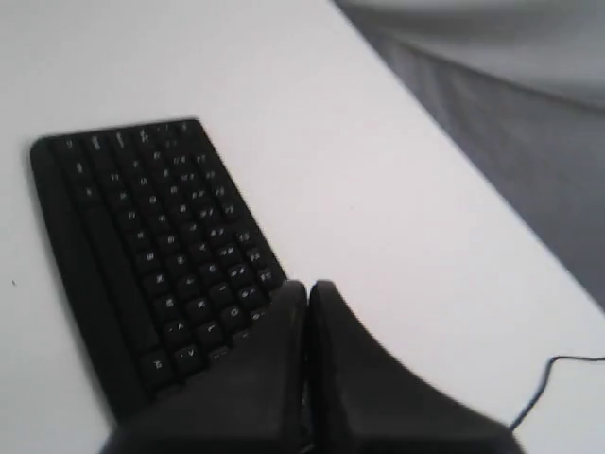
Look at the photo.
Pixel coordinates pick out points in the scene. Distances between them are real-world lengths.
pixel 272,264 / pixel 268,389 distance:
31 centimeters
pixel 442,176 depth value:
58 centimeters
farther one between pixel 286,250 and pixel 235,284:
Pixel 286,250
